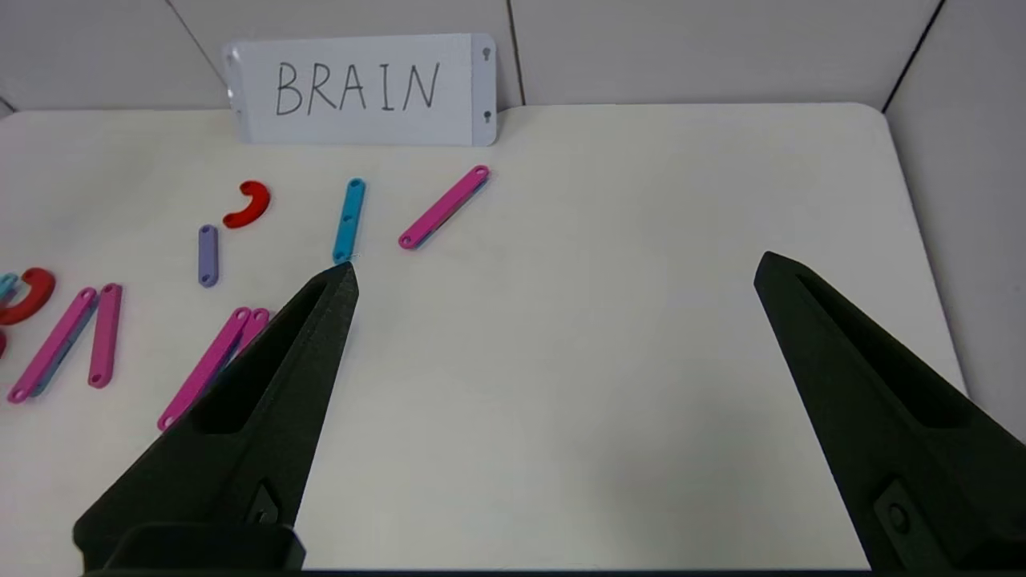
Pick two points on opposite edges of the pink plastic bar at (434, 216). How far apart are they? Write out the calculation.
Physical size ≈ 12.7 cm
Edges: (402, 247), (487, 167)
Apparent size = sqrt((487 - 402)^2 + (247 - 167)^2) = 117 px
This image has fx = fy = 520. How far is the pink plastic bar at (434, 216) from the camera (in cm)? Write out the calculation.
Distance from the camera = focal length * physical size / apparent size = 520 * 12.7 / 117 = 56.4 cm
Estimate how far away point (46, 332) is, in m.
0.552
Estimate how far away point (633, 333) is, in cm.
44.7
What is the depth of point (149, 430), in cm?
46.8
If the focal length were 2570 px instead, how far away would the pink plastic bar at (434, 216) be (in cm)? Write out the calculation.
Distance from the camera = focal length * physical size / apparent size = 2570 * 12.7 / 117 = 279.0 cm
